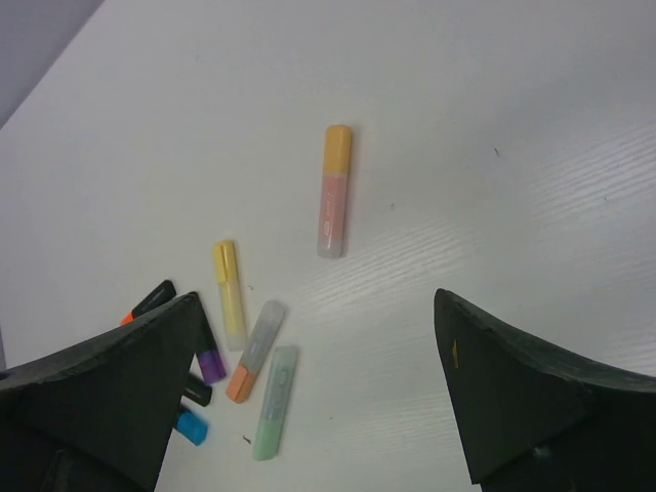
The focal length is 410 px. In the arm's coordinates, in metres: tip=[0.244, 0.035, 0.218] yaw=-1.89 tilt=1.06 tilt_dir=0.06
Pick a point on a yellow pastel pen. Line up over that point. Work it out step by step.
Yellow pastel pen: pixel (223, 256)
Where the gripper would land: (463, 288)
Gap right in the image ~ -0.243 m
Gap up in the image ~ 0.034 m
Image right, in the arm's axes = (cos(yaw), sin(yaw)) = (cos(-1.89), sin(-1.89)) = (-0.314, -0.949)
Image up, in the arm's axes = (-sin(yaw), cos(yaw)) = (0.949, -0.314)
Move = gap right * image right + gap up * image up = -0.243 * (-0.314, -0.949) + 0.034 * (0.949, -0.314) = (0.109, 0.220) m
New position = tip + move = (0.244, 0.035) + (0.109, 0.220) = (0.353, 0.255) m
Distance to move = sqrt(0.109**2 + 0.220**2) = 0.246 m
Already lined up (within 0.02 m)? 0.246 >= 0.02, so no
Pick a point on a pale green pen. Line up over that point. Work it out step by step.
Pale green pen: pixel (283, 364)
Where the gripper would land: (463, 288)
Gap right in the image ~ -0.172 m
Gap up in the image ~ -0.074 m
Image right, in the arm's axes = (cos(yaw), sin(yaw)) = (cos(-1.89), sin(-1.89)) = (-0.314, -0.949)
Image up, in the arm's axes = (-sin(yaw), cos(yaw)) = (0.949, -0.314)
Move = gap right * image right + gap up * image up = -0.172 * (-0.314, -0.949) + (-0.074) * (0.949, -0.314) = (-0.016, 0.186) m
New position = tip + move = (0.244, 0.035) + (-0.016, 0.186) = (0.228, 0.221) m
Distance to move = sqrt((-0.016)**2 + 0.186**2) = 0.187 m
Already lined up (within 0.02 m)? 0.187 >= 0.02, so no
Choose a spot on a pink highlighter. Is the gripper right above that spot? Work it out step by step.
Pink highlighter: pixel (338, 135)
Where the gripper would land: (463, 288)
Gap right in the image ~ -0.094 m
Gap up in the image ~ 0.131 m
Image right, in the arm's axes = (cos(yaw), sin(yaw)) = (cos(-1.89), sin(-1.89)) = (-0.314, -0.949)
Image up, in the arm's axes = (-sin(yaw), cos(yaw)) = (0.949, -0.314)
Move = gap right * image right + gap up * image up = -0.094 * (-0.314, -0.949) + 0.131 * (0.949, -0.314) = (0.154, 0.048) m
New position = tip + move = (0.244, 0.035) + (0.154, 0.048) = (0.398, 0.083) m
Distance to move = sqrt(0.154**2 + 0.048**2) = 0.161 m
Lined up (within 0.02 m)? 0.161 >= 0.02, so no
